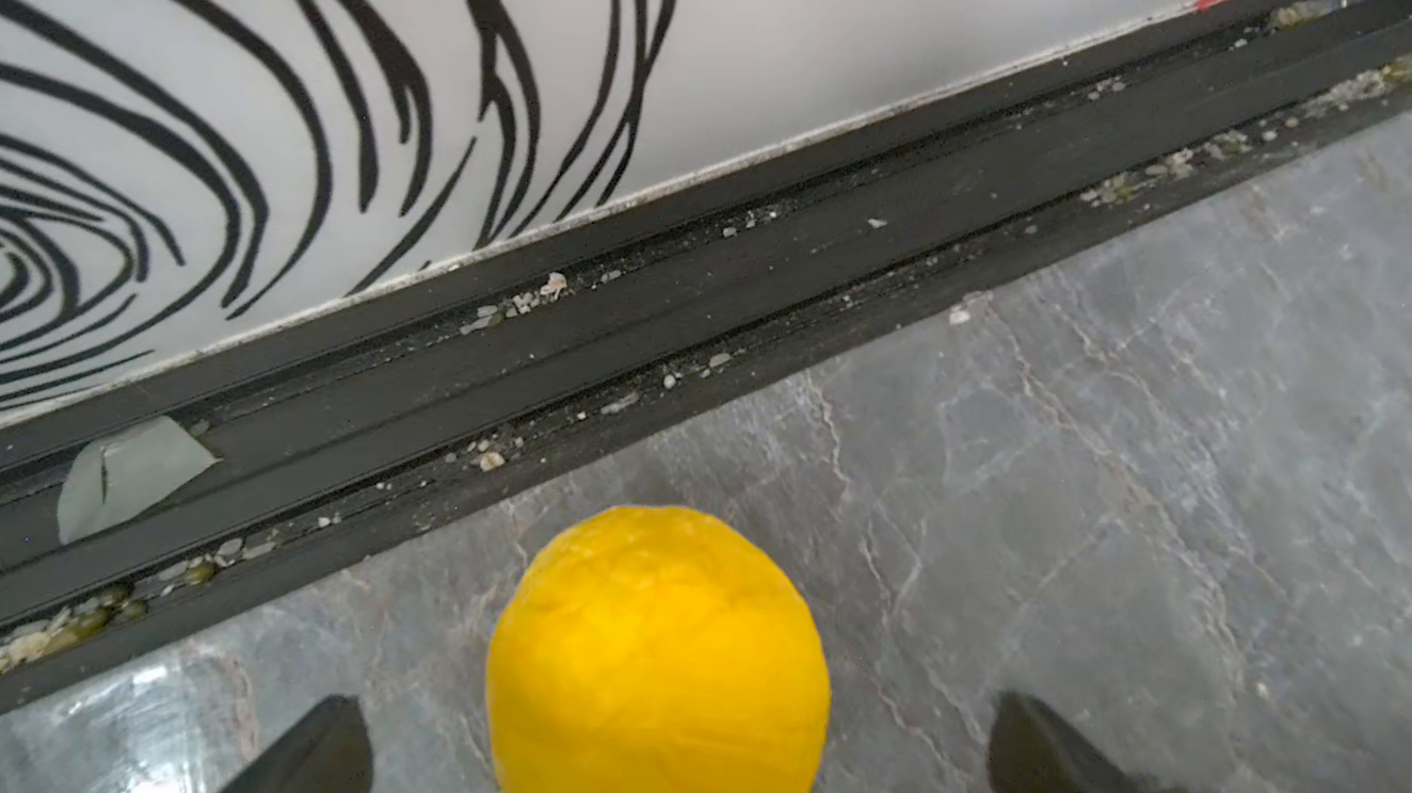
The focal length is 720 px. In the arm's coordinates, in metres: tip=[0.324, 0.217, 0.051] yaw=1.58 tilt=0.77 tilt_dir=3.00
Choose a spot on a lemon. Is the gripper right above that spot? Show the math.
Lemon: at (658, 689)
Where the gripper would land: (671, 722)
Gap right in the image ≈ -0.002 m
Gap up in the image ≈ 0.004 m
Image right, in the arm's axes = (cos(yaw), sin(yaw)) = (cos(1.58), sin(1.58)) = (-0.009, 1.000)
Image up, in the arm's axes = (-sin(yaw), cos(yaw)) = (-1.000, -0.009)
Move = gap right × image right + gap up × image up = -0.002 × (-0.009, 1.000) + 0.004 × (-1.000, -0.009) = (-0.004, -0.002) m
Goal = tip + move = (0.324, 0.217) + (-0.004, -0.002) = (0.320, 0.215) m
Length of the move = √((-0.004)² + (-0.002)²) = 0.004 m
Lined up (within 0.02 m)? 0.004 < 0.02, so yes
